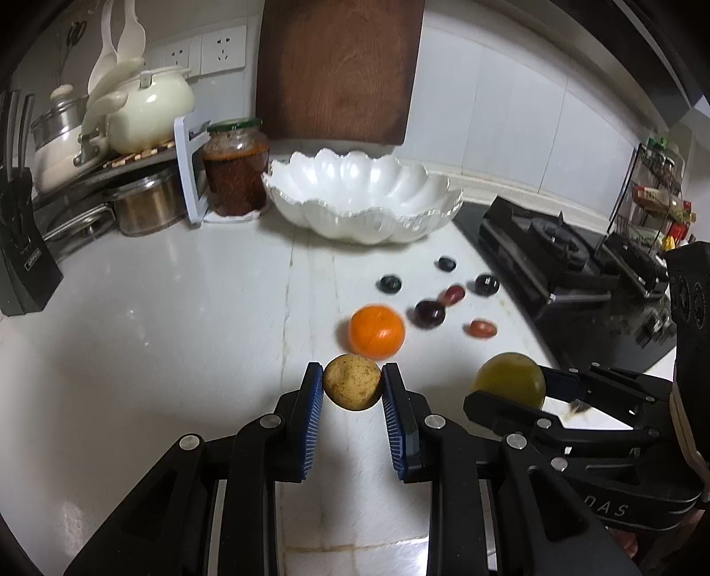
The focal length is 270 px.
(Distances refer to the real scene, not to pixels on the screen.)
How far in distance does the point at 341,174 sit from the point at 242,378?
396 mm

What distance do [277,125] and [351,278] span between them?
0.32 metres

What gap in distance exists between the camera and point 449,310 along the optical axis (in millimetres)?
266

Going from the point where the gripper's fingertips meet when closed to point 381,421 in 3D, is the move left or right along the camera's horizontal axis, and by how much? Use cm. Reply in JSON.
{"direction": "right", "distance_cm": 2.1}

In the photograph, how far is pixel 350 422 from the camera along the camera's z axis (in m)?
0.18

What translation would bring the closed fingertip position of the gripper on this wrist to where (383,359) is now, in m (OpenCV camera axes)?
(0.025, 0.011, 0.080)

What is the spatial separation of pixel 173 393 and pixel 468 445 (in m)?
0.21

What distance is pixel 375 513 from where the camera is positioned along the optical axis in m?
0.13

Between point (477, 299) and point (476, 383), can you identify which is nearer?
point (476, 383)

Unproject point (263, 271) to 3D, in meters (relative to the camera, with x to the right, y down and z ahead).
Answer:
(-0.096, -0.032, 0.287)

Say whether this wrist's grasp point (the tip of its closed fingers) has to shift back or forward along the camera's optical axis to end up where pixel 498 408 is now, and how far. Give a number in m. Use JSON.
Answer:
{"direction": "back", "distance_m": 0.019}

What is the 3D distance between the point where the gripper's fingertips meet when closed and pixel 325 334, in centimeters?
10.4

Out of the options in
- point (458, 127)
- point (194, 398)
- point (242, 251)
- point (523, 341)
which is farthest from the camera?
point (458, 127)

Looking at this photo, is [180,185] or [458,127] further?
[458,127]

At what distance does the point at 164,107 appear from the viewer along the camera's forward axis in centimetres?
24.3

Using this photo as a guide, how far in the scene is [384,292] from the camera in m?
0.28

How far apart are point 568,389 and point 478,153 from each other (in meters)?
0.54

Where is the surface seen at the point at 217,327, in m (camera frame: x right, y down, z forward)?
(-0.121, 0.024, 0.224)

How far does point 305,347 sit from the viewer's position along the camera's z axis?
0.720 ft

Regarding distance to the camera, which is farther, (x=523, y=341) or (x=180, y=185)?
(x=180, y=185)

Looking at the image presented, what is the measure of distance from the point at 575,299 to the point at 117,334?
56.4 centimetres

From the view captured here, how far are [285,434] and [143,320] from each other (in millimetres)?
239

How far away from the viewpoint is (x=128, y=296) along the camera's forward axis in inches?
9.37

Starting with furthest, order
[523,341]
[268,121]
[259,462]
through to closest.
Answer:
[268,121] → [523,341] → [259,462]

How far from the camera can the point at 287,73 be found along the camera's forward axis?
323 millimetres

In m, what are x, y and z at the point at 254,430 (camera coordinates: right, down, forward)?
(-0.030, 0.040, 0.073)

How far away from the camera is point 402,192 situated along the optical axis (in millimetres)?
445
